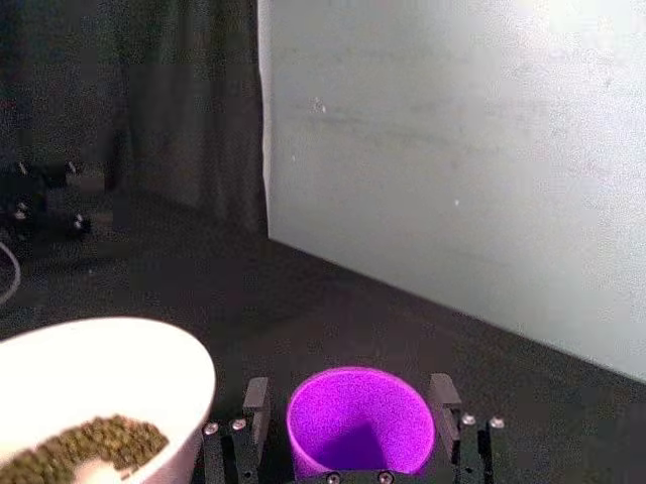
From the viewpoint of this photo, the cup @ 361,424 is 0.21 m away.
Comparing how far the spot at pixel 455,109 and the spot at pixel 327,406 are from the camera, the farther is the spot at pixel 455,109.
The range from the camera to the spot at pixel 352,358 is 0.35 m.
From the lens, the spot at pixel 491,294 is about 0.71 m away.
The distance from the camera to the spot at pixel 187,455 comes out to 0.17 m.
Measured from the camera, the closer of the spot at pixel 124,224 and the spot at pixel 87,386 is the spot at pixel 87,386.
